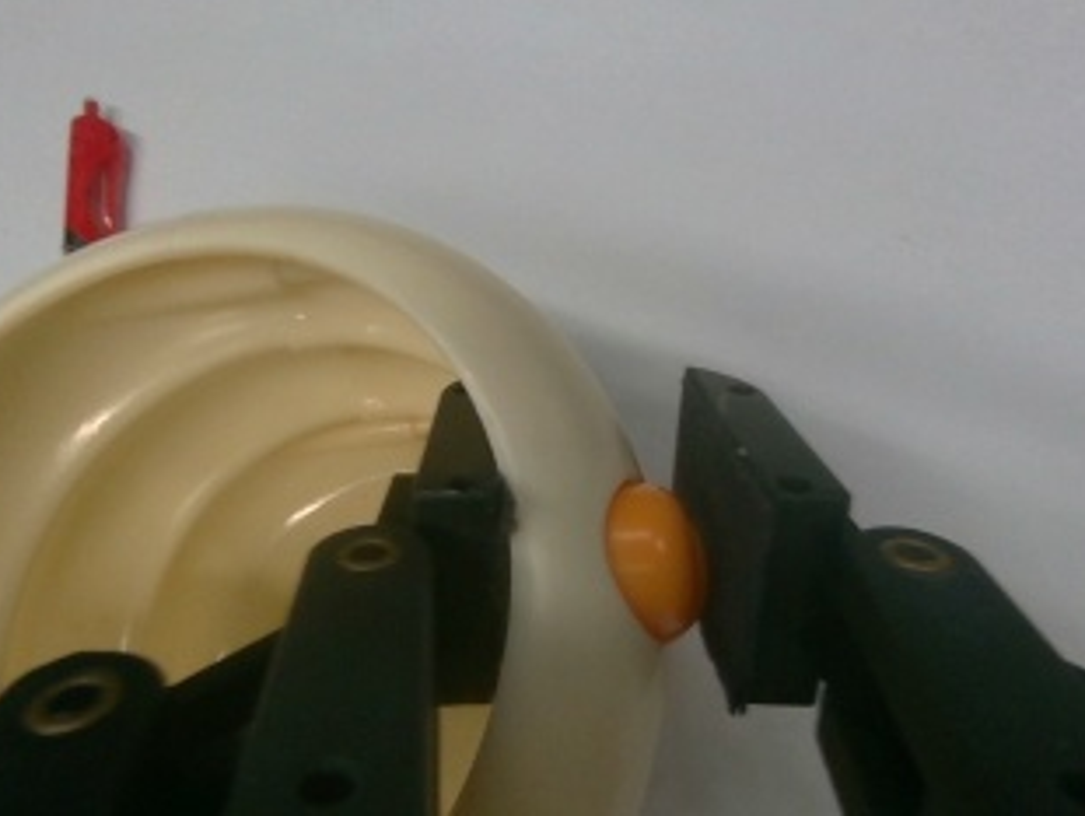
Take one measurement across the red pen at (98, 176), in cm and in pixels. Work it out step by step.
Physical size ~ 1.6 cm
Endpoints: (67, 174), (123, 178)
Apparent size = sqrt((123 - 67)**2 + (178 - 174)**2) = 56 px
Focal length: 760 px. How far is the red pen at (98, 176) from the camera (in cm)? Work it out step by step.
Distance = focal length * physical size / apparent size = 760 * 1.6 / 56 = 21.7 cm
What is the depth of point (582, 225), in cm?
19.8
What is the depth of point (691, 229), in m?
0.192
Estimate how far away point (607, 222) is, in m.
0.197
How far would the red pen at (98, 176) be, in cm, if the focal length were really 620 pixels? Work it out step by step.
Distance = focal length * physical size / apparent size = 620 * 1.6 / 56 = 17.7 cm
